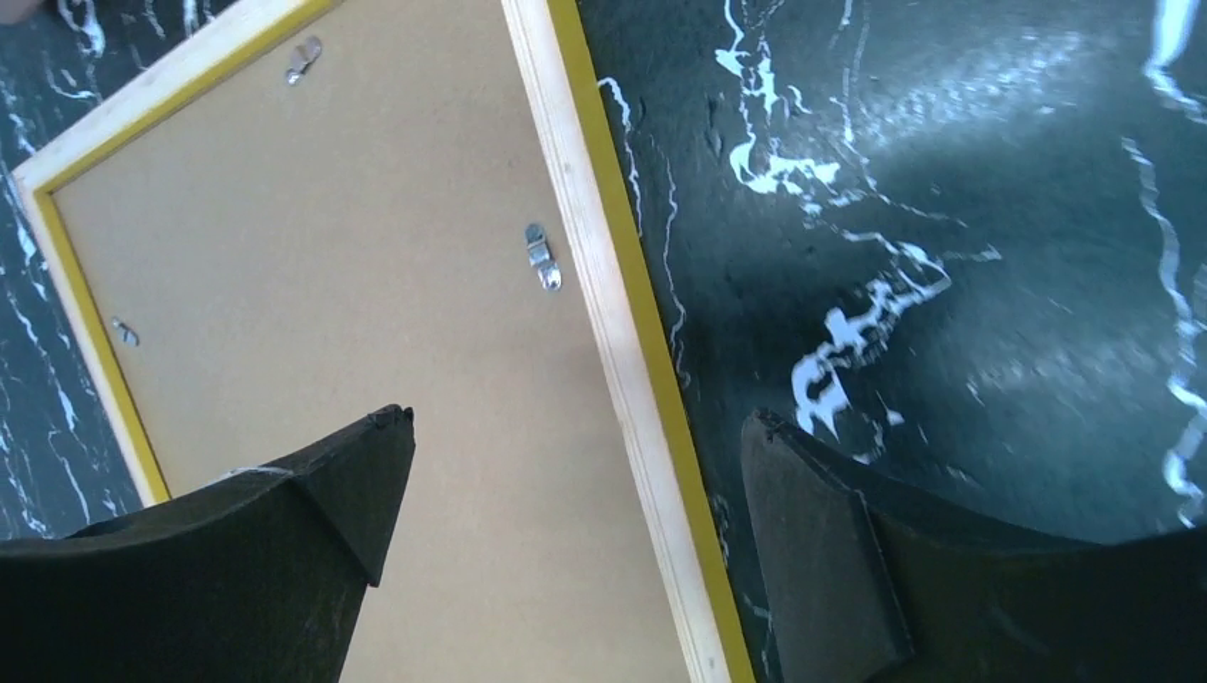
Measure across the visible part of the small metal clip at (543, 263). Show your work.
Physical span ≈ 2.3 cm
Edge pixels: (528, 226), (554, 290)
Span in the image = √((554 − 528)² + (290 − 226)²) = 69 px
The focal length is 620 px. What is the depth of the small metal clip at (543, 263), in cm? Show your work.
Depth = focal length × physical span ÷ span in the image = 620 × 2.3 ÷ 69 = 20.7 cm
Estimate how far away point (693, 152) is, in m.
0.190
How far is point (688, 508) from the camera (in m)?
0.203
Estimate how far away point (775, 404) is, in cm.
19.9
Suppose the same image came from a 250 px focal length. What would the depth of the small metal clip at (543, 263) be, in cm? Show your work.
Depth = focal length × physical span ÷ span in the image = 250 × 2.3 ÷ 69 = 8.3 cm
